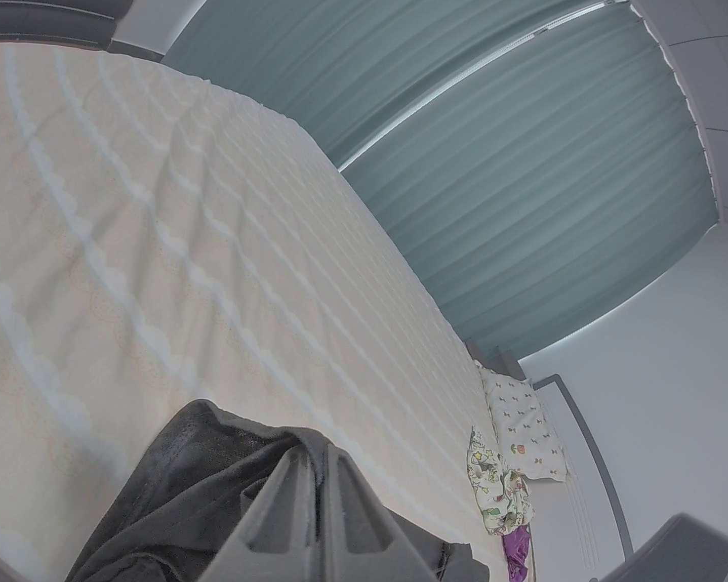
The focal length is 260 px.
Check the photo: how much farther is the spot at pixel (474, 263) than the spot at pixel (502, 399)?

roughly 0.330 meters

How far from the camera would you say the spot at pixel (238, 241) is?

roughly 0.287 meters

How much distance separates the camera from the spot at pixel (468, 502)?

roughly 0.460 meters

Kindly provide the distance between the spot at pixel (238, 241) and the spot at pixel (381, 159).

roughly 1.369 meters

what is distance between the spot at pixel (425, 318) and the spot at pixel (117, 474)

roughly 0.959 meters

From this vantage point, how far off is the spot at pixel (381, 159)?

roughly 1.441 meters

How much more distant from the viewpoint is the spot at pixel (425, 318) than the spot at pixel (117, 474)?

roughly 0.889 meters

